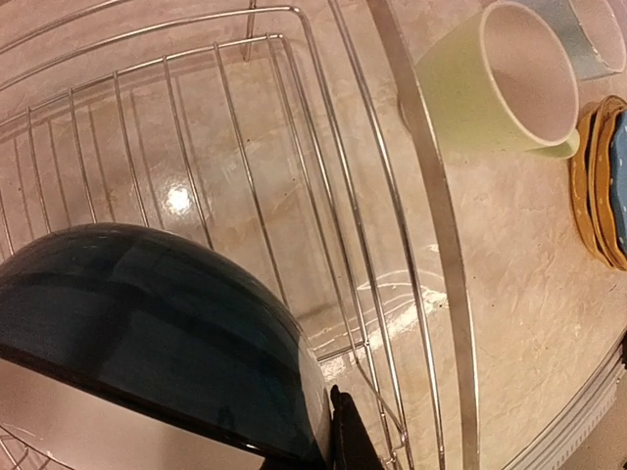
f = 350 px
distance camera the point at (202,42) Answer: roughly 0.19 metres
What distance separates the point at (518,182) from the point at (52,168)? Answer: roughly 0.36 metres
Is the point at (156,39) farther from the camera than the point at (518,182)? Return a boolean. Answer: false
Quick one: how much further out is the point at (52,168) than the point at (171,288)? Answer: roughly 0.11 metres
Need depth of the point at (555,29) from the camera. Answer: roughly 0.16 metres
How far would I have to move to get from the point at (326,166) to the point at (171,288) in a straight line? Answer: roughly 0.17 metres
Please report the distance between the lens and the point at (326,166). Answer: roughly 0.22 metres
